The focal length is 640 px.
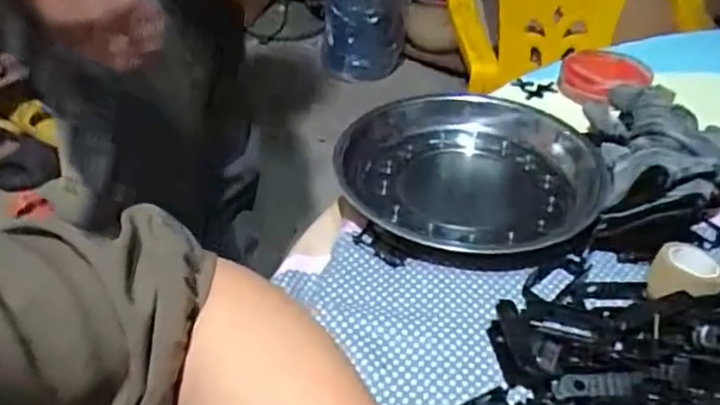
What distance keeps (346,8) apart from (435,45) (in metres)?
0.374

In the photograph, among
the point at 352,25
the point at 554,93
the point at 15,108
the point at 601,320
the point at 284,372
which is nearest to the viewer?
the point at 284,372

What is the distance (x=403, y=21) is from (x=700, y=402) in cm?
229.7

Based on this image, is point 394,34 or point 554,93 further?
point 394,34

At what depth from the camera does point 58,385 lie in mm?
237

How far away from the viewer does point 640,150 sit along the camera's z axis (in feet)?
1.434

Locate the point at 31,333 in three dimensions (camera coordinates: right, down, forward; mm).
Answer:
(-122, 49, 234)

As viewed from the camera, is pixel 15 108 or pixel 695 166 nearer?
pixel 695 166

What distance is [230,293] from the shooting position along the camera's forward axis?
31.3 centimetres

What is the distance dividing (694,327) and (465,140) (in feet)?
0.787

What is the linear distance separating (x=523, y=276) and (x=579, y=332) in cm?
5.9

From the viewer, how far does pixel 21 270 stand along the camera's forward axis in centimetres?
24.5

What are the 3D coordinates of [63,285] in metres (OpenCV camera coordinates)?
(-0.119, 0.033, 0.253)

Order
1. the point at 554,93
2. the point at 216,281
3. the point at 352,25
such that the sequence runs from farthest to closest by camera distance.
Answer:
the point at 352,25 > the point at 554,93 > the point at 216,281

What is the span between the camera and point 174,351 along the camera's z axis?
10.86 inches

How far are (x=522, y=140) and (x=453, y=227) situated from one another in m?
0.110

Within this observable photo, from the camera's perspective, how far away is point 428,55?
255.7 cm

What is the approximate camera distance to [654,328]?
33.6 centimetres

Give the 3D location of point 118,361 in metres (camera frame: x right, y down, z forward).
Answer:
(-0.100, 0.066, 0.261)

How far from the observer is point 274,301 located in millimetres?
312

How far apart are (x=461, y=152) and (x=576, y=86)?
0.161m

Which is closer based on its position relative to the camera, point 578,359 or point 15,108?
point 578,359

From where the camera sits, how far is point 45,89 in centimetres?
188.1
